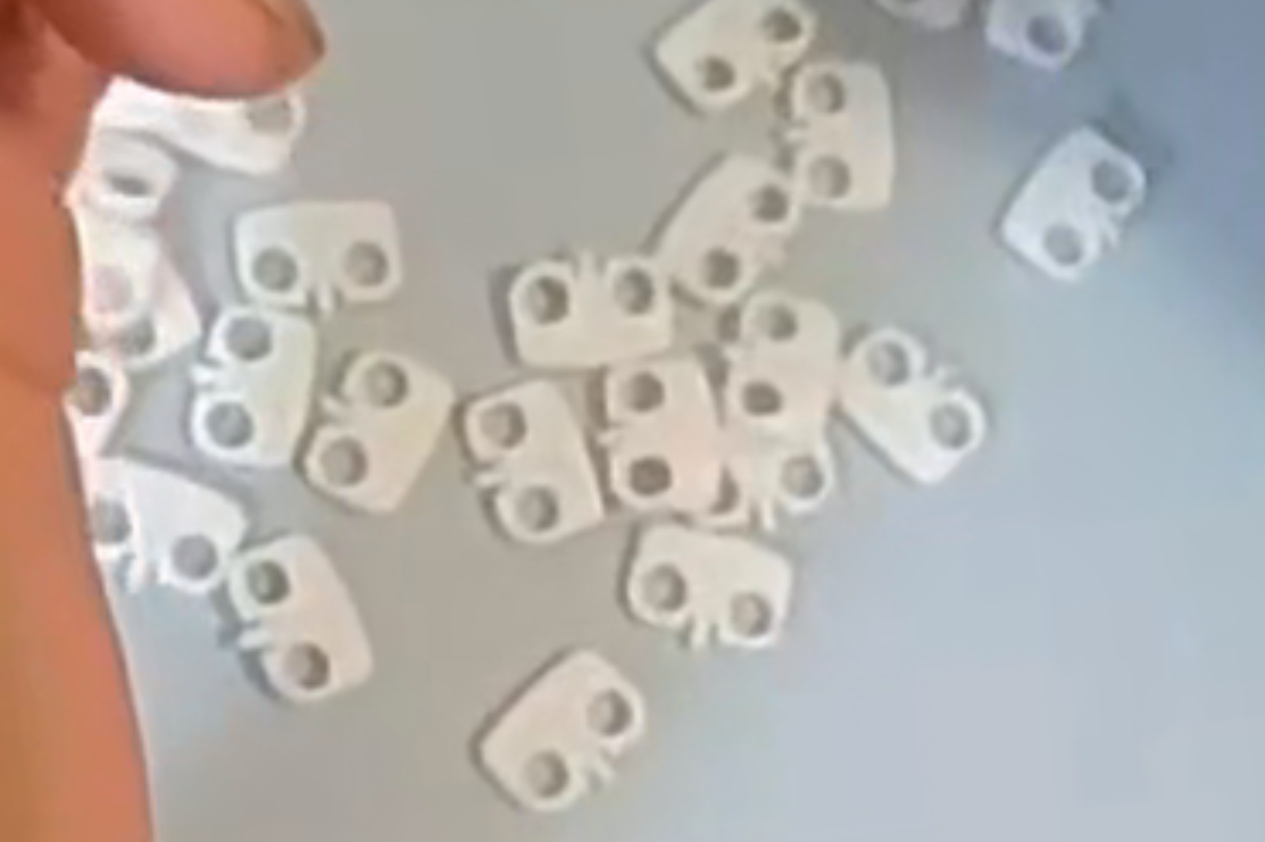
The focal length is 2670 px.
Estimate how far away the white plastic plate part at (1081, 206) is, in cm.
31.3
